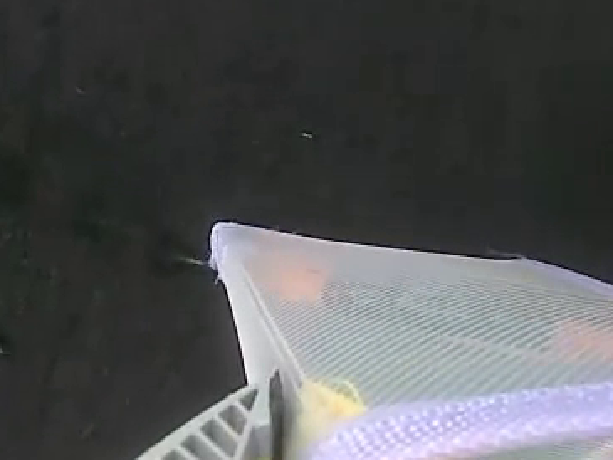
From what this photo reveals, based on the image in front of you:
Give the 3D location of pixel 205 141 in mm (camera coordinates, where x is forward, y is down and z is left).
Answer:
(302, -34, 39)

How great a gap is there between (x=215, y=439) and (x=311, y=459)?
0.062 feet

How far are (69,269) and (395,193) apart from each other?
0.418 ft

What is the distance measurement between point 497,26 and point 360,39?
0.188ft

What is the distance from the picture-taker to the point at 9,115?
299 mm

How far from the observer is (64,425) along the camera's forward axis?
28.8 cm

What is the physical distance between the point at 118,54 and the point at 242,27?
0.159 ft

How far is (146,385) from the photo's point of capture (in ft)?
0.95

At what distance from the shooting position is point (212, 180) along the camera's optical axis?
30.0 centimetres

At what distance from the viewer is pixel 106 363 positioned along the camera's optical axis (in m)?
0.29

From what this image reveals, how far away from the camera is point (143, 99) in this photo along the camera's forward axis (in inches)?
11.90

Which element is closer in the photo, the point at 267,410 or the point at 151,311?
the point at 267,410

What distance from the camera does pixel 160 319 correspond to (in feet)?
0.96

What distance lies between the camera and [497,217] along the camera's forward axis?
0.999 feet

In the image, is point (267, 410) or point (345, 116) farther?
point (345, 116)

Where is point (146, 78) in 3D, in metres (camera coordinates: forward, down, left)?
(0.303, -0.058, 0.061)

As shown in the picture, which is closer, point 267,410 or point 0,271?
point 267,410

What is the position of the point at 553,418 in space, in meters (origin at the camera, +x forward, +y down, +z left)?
(0.108, 0.028, -0.036)

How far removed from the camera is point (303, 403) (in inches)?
4.76

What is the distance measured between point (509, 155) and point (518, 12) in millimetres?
59

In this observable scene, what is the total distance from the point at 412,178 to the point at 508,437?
0.20m
